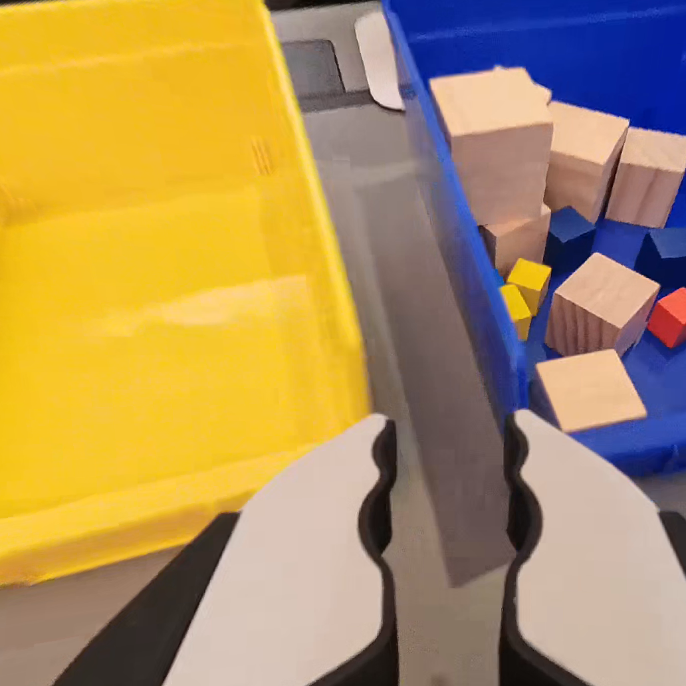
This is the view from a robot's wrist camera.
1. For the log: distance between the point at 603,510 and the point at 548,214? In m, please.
about 0.250 meters
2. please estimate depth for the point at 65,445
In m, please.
about 0.297 meters
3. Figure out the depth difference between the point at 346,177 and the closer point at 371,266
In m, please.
about 0.065 meters
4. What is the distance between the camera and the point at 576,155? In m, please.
about 0.310 meters
